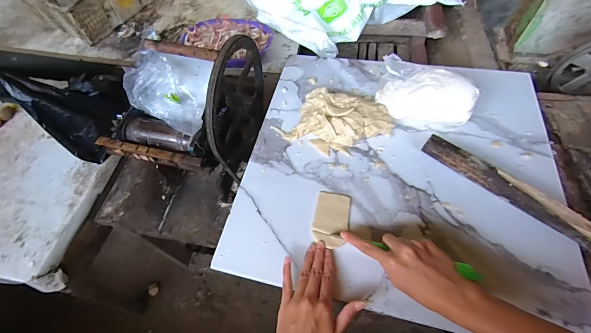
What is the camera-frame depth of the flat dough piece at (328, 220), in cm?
46.0
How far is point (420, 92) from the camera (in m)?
0.49
